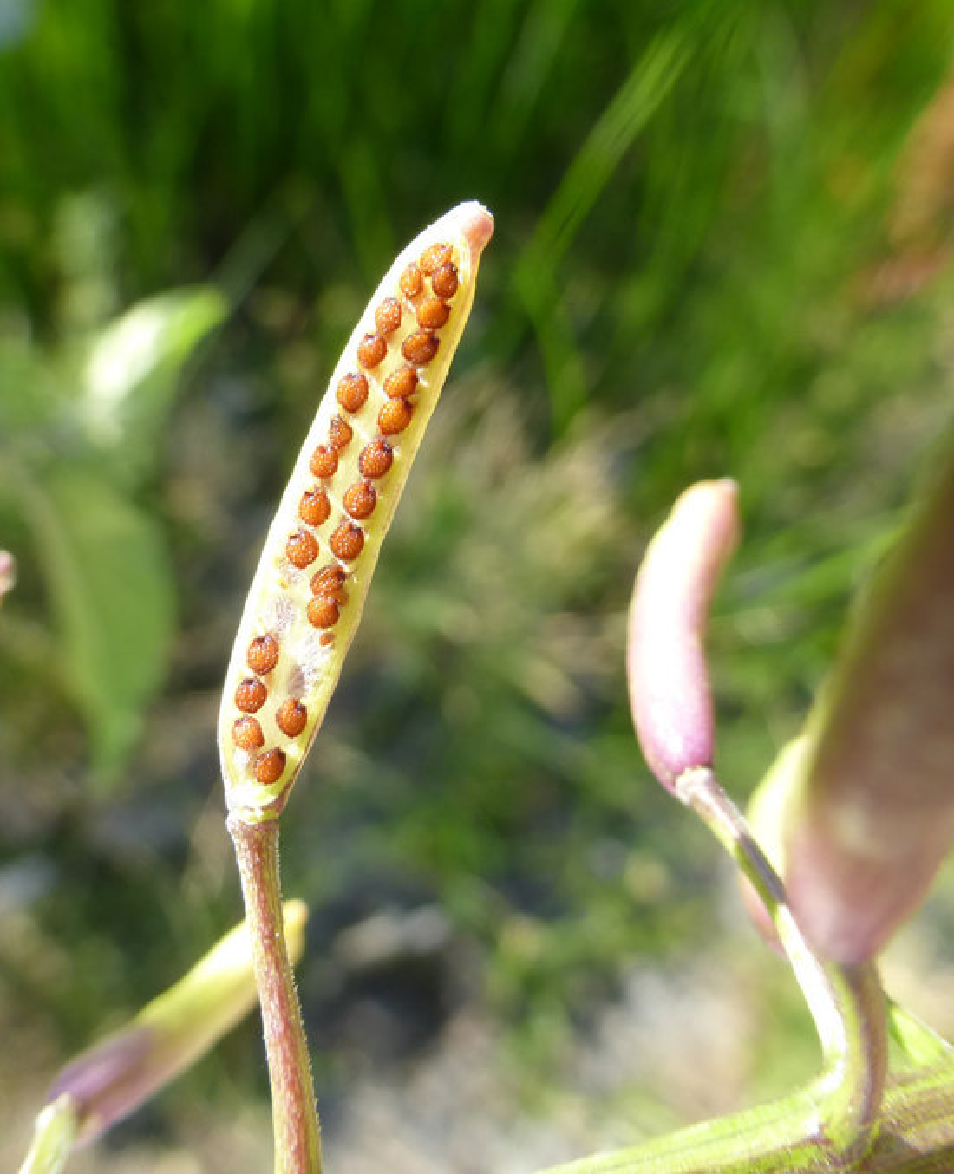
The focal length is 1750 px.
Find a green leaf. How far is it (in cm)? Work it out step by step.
Location: (104, 606)
Edge pixels: (80, 467), (115, 779)
Span in pixels = √((115 − 80)² + (779 − 467)²) = 314 px
Real span ≈ 1.6 cm
Depth = focal length × real span / span in pixels = 1750 × 1.6 / 314 = 8.9 cm
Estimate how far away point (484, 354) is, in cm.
11.1
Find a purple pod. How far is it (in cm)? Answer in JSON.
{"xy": [679, 628], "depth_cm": 4.6}
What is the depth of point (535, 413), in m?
0.117
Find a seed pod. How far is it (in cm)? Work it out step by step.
Location: (333, 531)
Edge pixels: (235, 812), (469, 203)
Span in pixels = √((469 − 235)² + (812 − 203)²) = 652 px
Real span ≈ 1.4 cm
Depth = focal length × real span / span in pixels = 1750 × 1.4 / 652 = 3.8 cm
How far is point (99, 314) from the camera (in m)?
0.106
